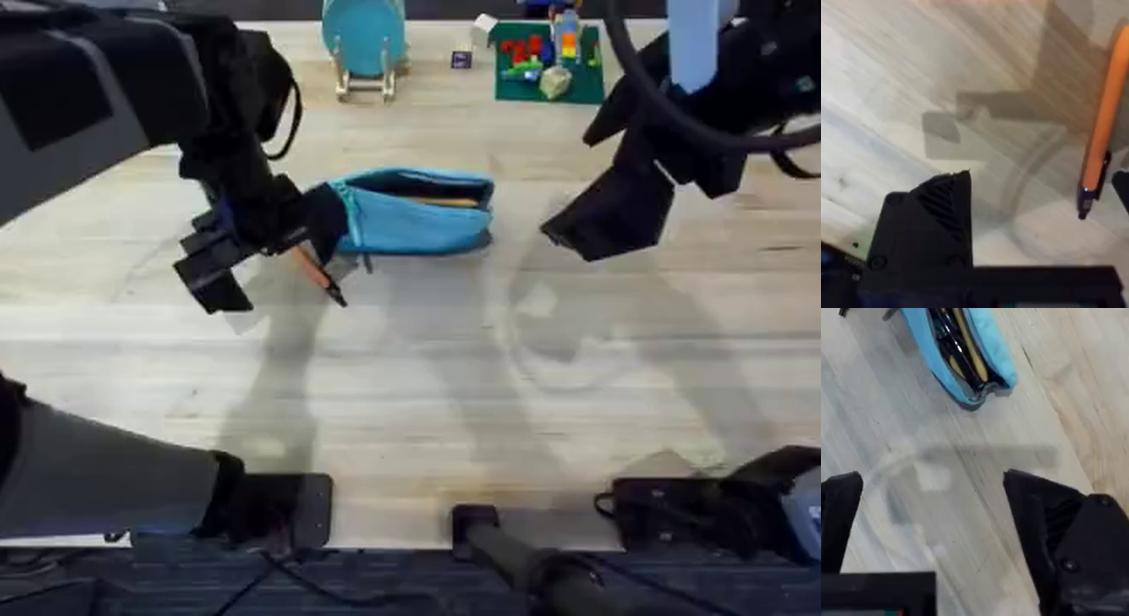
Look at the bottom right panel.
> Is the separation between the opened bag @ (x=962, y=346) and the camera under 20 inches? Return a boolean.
true
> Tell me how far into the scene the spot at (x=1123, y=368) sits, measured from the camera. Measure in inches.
16.5
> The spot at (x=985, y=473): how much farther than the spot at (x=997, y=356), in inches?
3.7
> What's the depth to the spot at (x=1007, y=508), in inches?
16.6
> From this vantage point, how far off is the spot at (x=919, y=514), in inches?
16.2
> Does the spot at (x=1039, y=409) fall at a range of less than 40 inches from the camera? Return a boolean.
true
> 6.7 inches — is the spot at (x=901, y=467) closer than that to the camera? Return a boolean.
false
